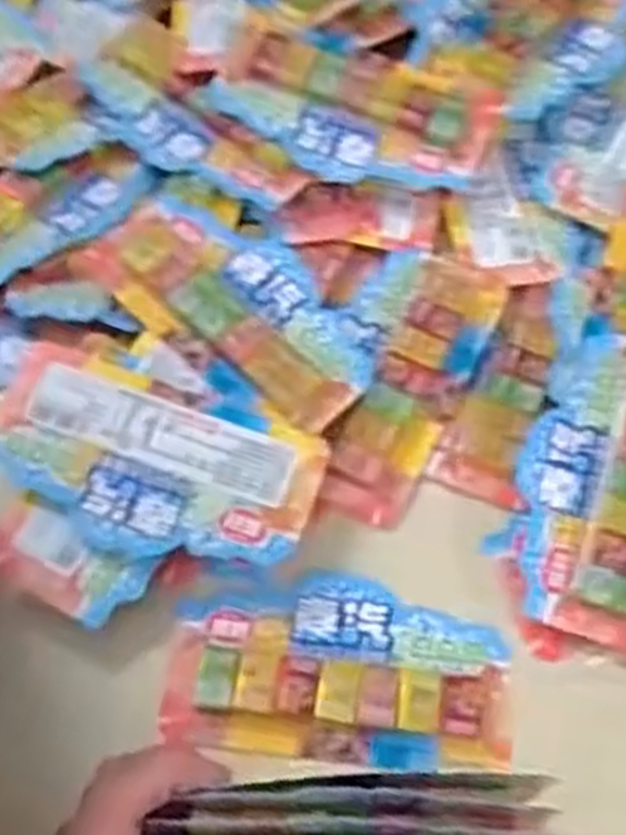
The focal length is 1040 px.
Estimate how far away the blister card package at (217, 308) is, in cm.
50.1
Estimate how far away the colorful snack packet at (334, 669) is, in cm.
44.3
